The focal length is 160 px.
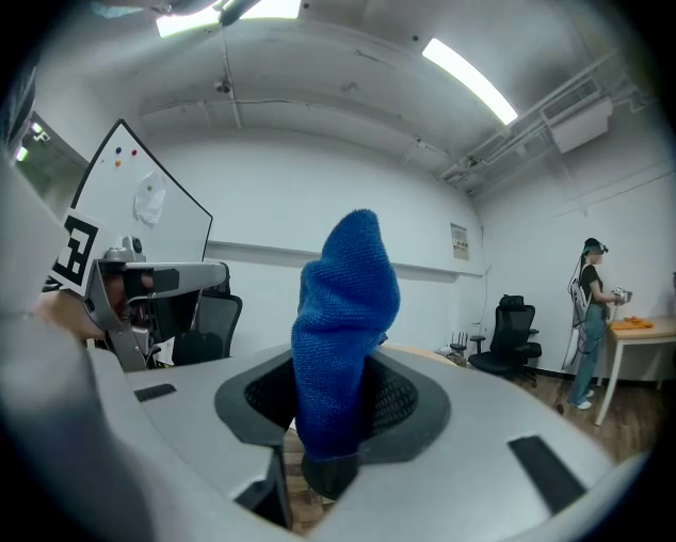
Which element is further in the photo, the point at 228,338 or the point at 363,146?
the point at 363,146

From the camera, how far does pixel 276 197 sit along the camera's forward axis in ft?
4.938

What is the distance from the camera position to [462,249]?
207.5 cm

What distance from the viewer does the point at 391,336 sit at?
178.2 cm

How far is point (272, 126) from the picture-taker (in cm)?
156.0

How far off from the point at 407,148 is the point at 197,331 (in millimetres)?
3027

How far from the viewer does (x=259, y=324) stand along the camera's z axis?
4.800 feet

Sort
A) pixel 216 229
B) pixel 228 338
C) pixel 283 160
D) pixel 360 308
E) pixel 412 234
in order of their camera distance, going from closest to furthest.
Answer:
1. pixel 360 308
2. pixel 228 338
3. pixel 216 229
4. pixel 283 160
5. pixel 412 234

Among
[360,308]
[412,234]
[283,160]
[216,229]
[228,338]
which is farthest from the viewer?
[412,234]

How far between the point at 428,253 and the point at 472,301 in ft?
4.040

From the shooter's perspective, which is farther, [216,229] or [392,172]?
[392,172]

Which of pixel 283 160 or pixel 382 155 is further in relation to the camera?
pixel 382 155

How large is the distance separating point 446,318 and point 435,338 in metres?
0.336

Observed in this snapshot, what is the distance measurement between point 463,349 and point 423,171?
2655 millimetres

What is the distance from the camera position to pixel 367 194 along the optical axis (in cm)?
177.2

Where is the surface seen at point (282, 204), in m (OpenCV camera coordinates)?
(-0.570, -0.679, 1.512)

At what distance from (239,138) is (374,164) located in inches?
70.82

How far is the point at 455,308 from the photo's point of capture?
6.761 feet

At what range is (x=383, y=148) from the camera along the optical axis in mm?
1878

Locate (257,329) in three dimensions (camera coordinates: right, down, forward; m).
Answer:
(-0.796, 0.582, 1.451)

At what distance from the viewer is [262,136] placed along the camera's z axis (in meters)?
1.541

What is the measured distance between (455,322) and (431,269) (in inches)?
36.18

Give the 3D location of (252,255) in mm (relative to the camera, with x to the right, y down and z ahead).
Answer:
(-886, -157, 1536)
